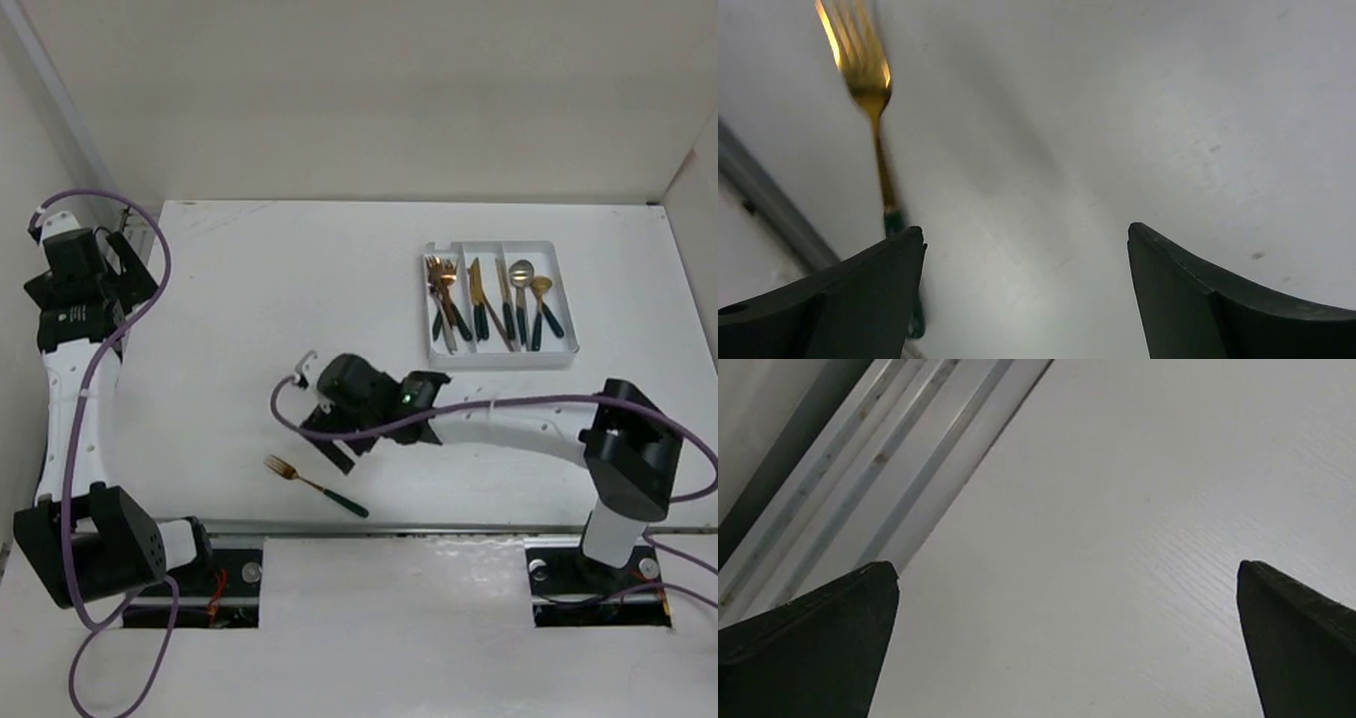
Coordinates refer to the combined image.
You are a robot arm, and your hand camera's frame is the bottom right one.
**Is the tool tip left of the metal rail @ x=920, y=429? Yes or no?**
no

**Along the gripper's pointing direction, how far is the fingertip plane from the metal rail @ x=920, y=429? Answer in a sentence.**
In the pointing direction, the distance still to close between the jaws and the metal rail @ x=920, y=429 is 203 mm.

